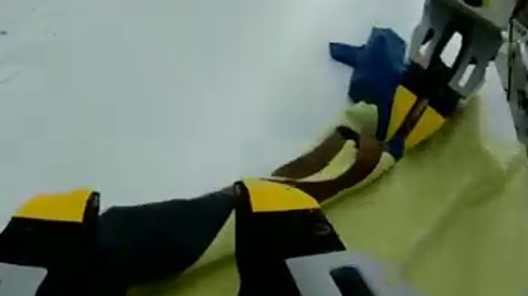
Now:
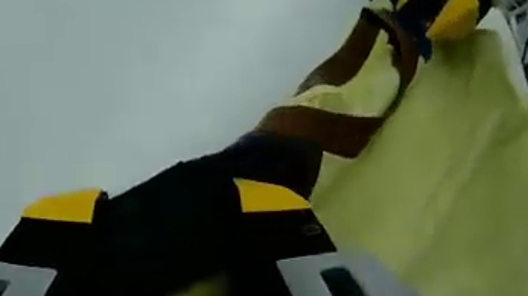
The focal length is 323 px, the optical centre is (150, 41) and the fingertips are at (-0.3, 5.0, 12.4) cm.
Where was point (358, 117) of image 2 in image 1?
[326, 181]
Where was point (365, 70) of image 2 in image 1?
[331, 167]
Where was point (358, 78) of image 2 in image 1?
[323, 171]
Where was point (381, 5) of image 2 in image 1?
[361, 111]
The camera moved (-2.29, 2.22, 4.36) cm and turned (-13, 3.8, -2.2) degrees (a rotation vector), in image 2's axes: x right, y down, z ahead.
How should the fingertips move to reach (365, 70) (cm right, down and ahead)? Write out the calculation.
Same point in image 1: (331, 167)
Lens distortion: too large to triangulate
Depth ≈ 15.4 cm
Right of the camera ≈ 12.3 cm
Down from the camera ≈ 1.6 cm
From the fingertips = (right, down, depth) - fingertips = (12.3, 1.6, 15.4) - (-0.3, 5.0, 12.4) = (12.6, -3.4, 3.0) cm
Between the fingers? no
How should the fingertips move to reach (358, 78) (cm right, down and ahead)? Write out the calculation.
Same point in image 1: (323, 171)
Lens distortion: too large to triangulate
Depth ≈ 15.1 cm
Right of the camera ≈ 11.5 cm
Down from the camera ≈ 2.0 cm
From the fingertips = (right, down, depth) - fingertips = (11.5, 2.0, 15.1) - (-0.3, 5.0, 12.4) = (11.8, -3.0, 2.7) cm
Between the fingers? no
